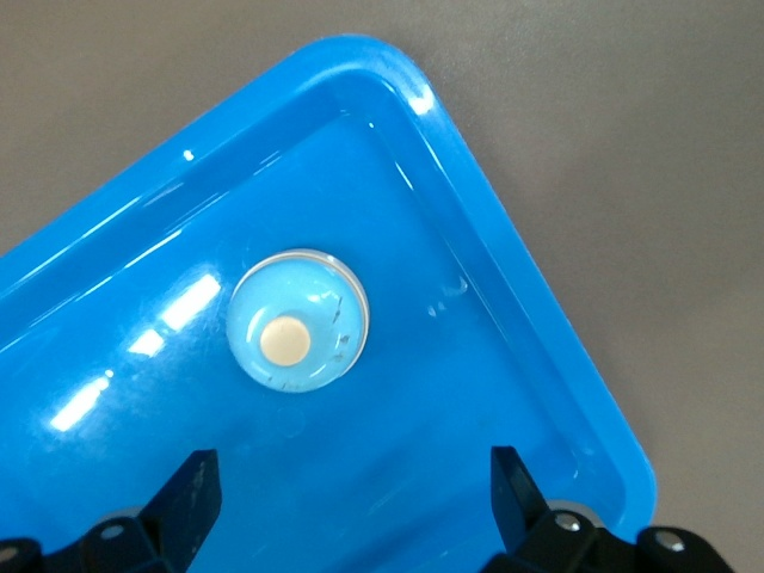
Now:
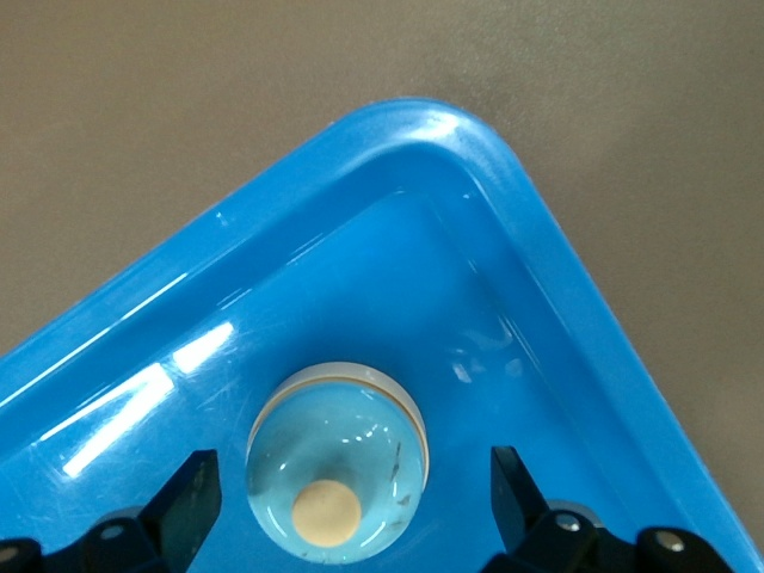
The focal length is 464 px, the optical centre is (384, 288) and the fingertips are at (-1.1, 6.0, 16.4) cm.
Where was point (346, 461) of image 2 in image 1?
[301, 307]
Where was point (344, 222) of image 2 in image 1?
[304, 138]
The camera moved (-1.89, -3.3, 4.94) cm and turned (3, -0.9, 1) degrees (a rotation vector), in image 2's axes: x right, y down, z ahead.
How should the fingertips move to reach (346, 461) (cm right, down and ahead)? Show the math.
Match in image 1: (301, 307)
Lens distortion: small
Without the rotation = (301, 307) rotated by (-3, 0.9, -1) degrees = (309, 333)
Disparity in y = 333 − 461 = -128 px
Pixels from centre = 333 − 288 = 45 px
Depth = (focal length × move down − pixels from centre × move ahead) ÷ disparity = (464 × (-3.3) − 45 × 4.94) ÷ (-128) = (-1531.2 − 222.3) ÷ (-128) = -1753.5 ÷ (-128) = 13.7 cm
Right of the camera = (x − centre x) × depth ÷ focal length = (346 − 384) × 13.7 ÷ 464 = -1.1 cm
Down from the camera = (y − centre y) × depth ÷ focal length = (461 − 288) × 13.7 ÷ 464 = 5.1 cm
From the fingertips = (right, down, depth) − fingertips = (-1.1, 5.1, 13.7) − (-1.1, 6.0, 16.4) = (0.0, -0.9, -2.7) cm
Would the fingertips close on that exact spot? maybe
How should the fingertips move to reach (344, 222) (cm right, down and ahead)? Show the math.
Match in image 1: (304, 138)
Lens distortion: small
Without the rotation = (304, 138) rotated by (-3, 0.9, -1) degrees = (310, 166)
Disparity in y = 166 − 222 = -56 px
Pixels from centre = 166 − 288 = -122 px
Depth = (focal length × move down − pixels from centre × move ahead) ÷ disparity = (464 × (-3.3) − (-122) × 4.94) ÷ (-56) = (-1531.2 − (-602.68)) ÷ (-56) = -928.52 ÷ (-56) = 16.6 cm
Right of the camera = (x − centre x) × depth ÷ focal length = (344 − 384) × 16.6 ÷ 464 = -1.4 cm
Down from the camera = (y − centre y) × depth ÷ focal length = (222 − 288) × 16.6 ÷ 464 = -2.4 cm
From the fingertips = (right, down, depth) − fingertips = (-1.4, -2.4, 16.6) − (-1.1, 6.0, 16.4) = (-0.3, -8.4, 0.2) cm
Would the fingertips close on that exact spot? no
